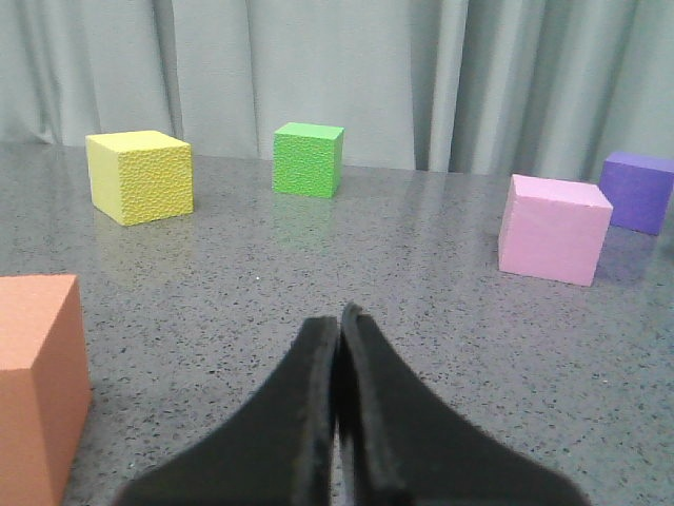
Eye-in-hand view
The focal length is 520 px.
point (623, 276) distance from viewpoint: 38.8 cm
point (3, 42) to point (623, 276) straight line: 67.3 cm
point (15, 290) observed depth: 18.7 cm
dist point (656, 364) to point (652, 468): 8.8 cm
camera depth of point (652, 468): 21.3 cm
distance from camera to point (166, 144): 41.5 cm
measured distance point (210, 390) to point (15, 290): 9.2 cm
